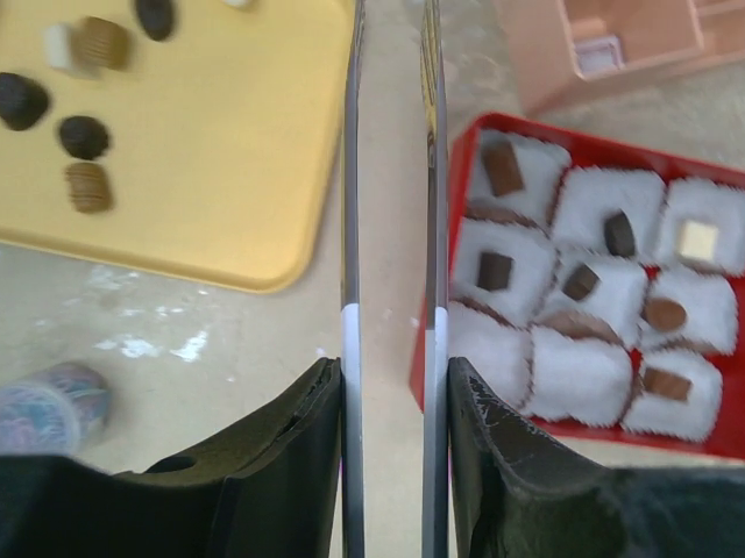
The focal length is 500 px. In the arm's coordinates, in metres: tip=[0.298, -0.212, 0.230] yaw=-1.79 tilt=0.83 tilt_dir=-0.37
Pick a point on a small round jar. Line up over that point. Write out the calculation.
Small round jar: pixel (34, 407)
Going straight down, the gripper lands at: (361, 315)
Offset right in the image: about -0.191 m
Offset up in the image: about -0.049 m
Image right, in the arm's axes = (cos(yaw), sin(yaw)) = (cos(-1.79), sin(-1.79)) = (-0.217, -0.976)
Image up, in the arm's axes = (-sin(yaw), cos(yaw)) = (0.976, -0.217)
Move = offset right * image right + offset up * image up = -0.191 * (-0.217, -0.976) + (-0.049) * (0.976, -0.217) = (-0.006, 0.197) m
Goal = tip + move = (0.298, -0.212) + (-0.006, 0.197) = (0.292, -0.015) m
Distance to move = sqrt((-0.006)^2 + 0.197^2) = 0.197 m
Lined up before the move (within 0.02 m)? 0.197 >= 0.02, so no
